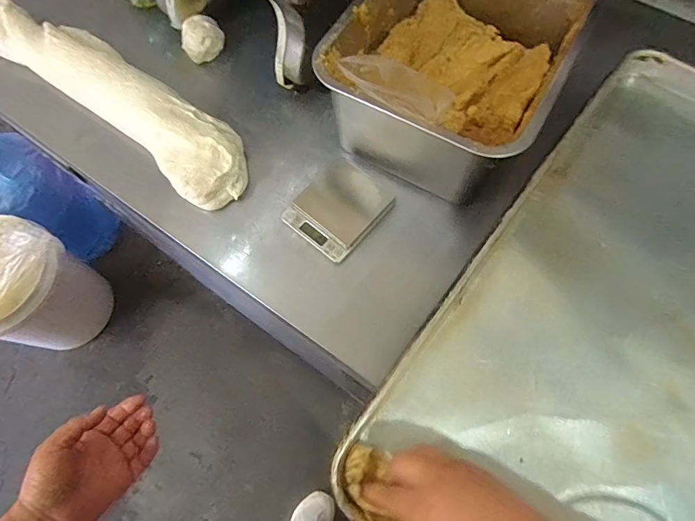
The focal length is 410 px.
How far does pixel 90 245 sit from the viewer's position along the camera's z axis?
4.518ft

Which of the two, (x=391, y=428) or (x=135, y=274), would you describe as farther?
(x=135, y=274)

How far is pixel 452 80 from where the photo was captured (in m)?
0.61

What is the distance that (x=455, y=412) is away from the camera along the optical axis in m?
0.37

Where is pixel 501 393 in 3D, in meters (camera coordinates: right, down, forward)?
(0.140, 0.121, 0.377)

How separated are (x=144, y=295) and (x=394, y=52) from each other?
118.1cm

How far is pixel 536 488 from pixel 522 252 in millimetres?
215

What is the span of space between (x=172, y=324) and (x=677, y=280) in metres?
1.32

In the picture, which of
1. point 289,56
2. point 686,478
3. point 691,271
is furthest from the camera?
point 289,56

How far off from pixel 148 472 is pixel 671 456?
1257 millimetres

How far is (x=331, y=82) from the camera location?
470 mm

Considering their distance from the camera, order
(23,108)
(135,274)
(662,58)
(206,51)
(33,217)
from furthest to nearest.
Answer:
1. (135,274)
2. (33,217)
3. (23,108)
4. (206,51)
5. (662,58)

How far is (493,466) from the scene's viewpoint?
35.2cm

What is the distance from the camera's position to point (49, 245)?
96.6 centimetres

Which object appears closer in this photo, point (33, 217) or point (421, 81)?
point (421, 81)

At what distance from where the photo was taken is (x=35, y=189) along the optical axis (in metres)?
1.16

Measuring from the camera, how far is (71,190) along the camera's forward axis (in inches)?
49.00

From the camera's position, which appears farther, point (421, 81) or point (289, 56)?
point (289, 56)

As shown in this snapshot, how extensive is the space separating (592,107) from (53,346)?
149.2cm

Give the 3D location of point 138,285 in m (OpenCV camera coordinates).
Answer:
(-0.706, 0.083, 1.395)

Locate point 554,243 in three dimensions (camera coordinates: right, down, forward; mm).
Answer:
(217, -18, 432)

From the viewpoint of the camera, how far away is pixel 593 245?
1.419 ft

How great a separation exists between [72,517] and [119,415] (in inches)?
3.95
